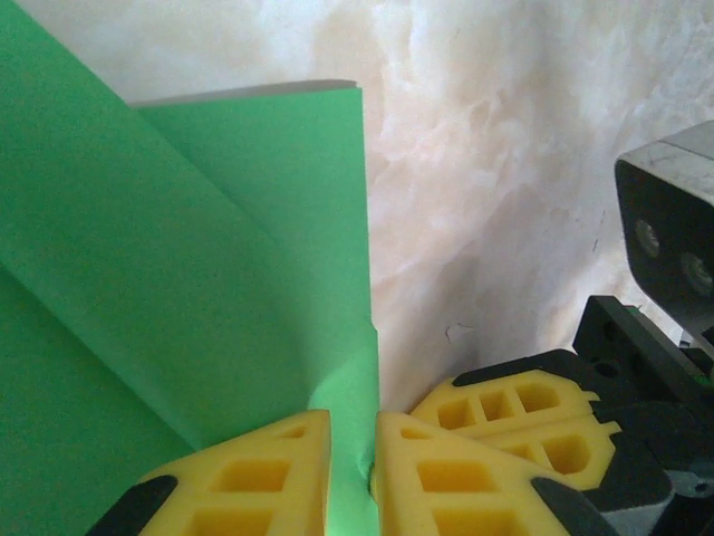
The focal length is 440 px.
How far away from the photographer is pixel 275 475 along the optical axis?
0.236ft

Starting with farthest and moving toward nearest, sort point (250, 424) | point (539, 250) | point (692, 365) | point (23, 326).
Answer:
point (539, 250), point (692, 365), point (250, 424), point (23, 326)

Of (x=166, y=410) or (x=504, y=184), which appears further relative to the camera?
(x=504, y=184)

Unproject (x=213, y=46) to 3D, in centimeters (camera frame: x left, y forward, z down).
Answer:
(2.2, 6.9, -3.6)

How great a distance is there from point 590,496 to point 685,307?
0.173 ft

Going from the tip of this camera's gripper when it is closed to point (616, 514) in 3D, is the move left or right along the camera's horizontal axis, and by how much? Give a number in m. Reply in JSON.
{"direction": "right", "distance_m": 0.056}

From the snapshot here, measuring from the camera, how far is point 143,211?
0.221 ft

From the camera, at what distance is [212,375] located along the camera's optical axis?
8.3 cm

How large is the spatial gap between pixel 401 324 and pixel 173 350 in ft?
0.211

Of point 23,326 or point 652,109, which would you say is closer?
point 23,326

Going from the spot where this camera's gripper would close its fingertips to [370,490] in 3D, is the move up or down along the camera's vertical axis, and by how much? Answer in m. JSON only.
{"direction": "down", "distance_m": 0.028}

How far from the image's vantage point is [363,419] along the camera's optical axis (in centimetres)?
11.9

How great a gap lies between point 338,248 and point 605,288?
205 mm

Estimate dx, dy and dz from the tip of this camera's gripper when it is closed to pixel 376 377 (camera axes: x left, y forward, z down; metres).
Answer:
(-0.006, 0.025, -0.006)

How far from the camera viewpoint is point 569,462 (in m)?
0.111

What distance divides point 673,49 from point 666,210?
0.173 meters

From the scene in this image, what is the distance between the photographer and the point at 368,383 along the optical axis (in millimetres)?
117

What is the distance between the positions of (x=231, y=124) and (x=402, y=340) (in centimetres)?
7.6

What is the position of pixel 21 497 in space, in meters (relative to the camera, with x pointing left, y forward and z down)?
(0.050, 0.066, 0.034)

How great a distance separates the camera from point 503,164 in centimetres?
13.7

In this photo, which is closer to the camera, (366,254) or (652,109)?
(366,254)

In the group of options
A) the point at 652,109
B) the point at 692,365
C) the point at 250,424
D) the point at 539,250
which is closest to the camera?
the point at 250,424

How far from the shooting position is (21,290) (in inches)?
2.37

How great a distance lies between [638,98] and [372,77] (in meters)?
0.174

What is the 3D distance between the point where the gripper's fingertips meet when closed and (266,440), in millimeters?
24

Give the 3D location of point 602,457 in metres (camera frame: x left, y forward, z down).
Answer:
(-0.060, 0.103, 0.044)

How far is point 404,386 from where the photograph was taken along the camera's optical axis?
132mm
